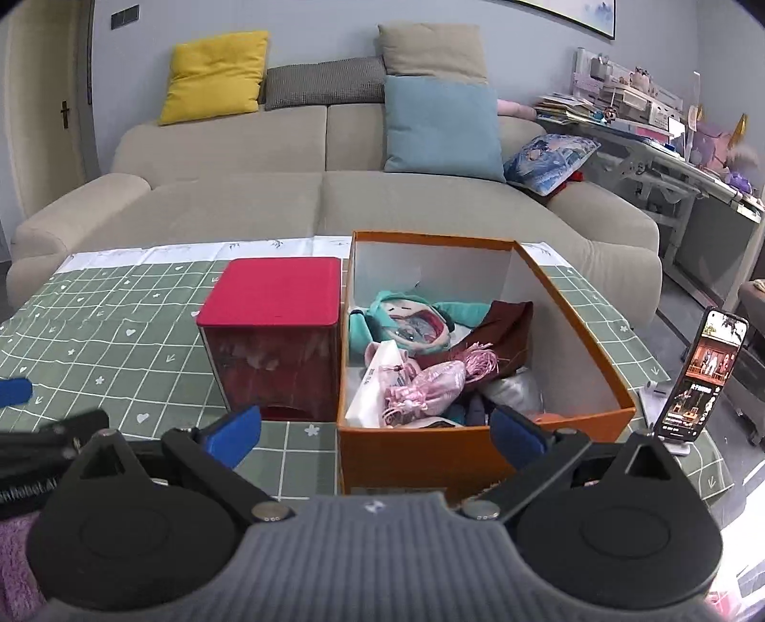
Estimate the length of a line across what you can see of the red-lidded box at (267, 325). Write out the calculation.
Actual span ≈ 15.7 cm
Endpoints: (266, 418), (269, 257)
Span in pixels = √((269 - 266)² + (418 - 257)²) = 161 px
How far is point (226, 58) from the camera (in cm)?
105.7
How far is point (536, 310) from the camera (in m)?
0.37
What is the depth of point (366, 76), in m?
1.16
